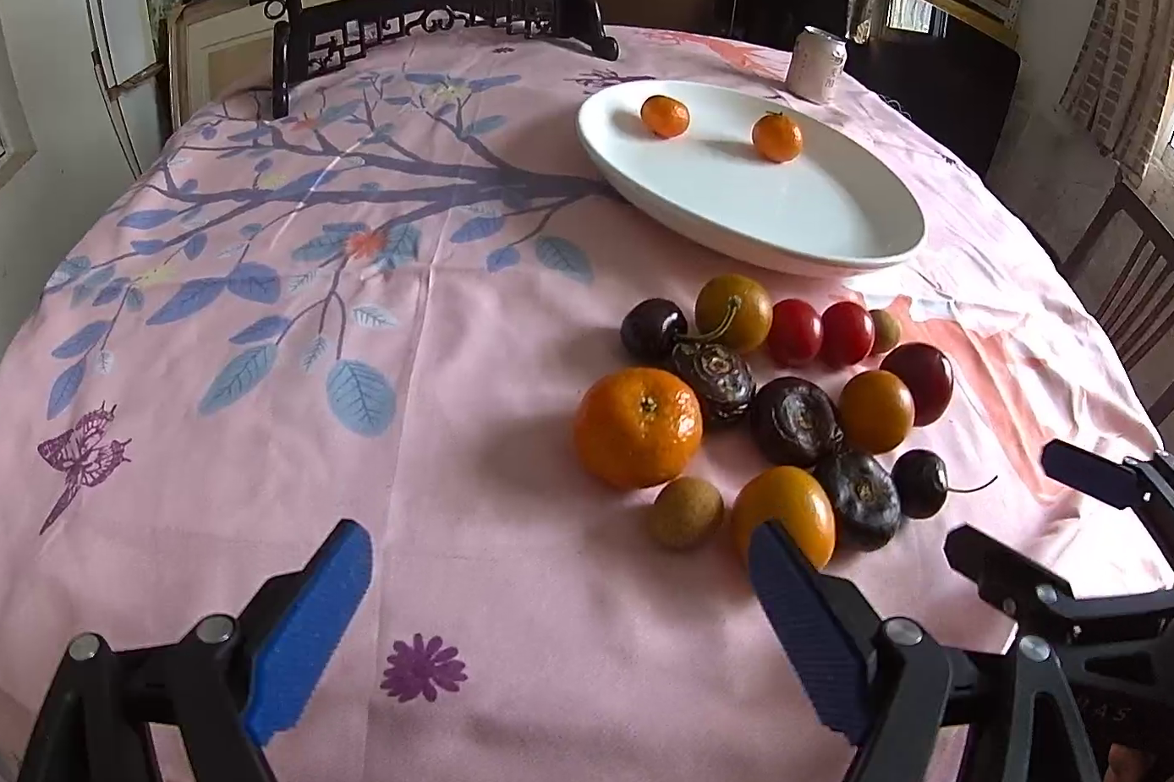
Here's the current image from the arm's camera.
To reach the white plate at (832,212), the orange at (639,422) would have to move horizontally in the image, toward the right.
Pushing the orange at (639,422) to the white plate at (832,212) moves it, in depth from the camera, farther
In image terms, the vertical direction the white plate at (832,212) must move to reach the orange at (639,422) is down.
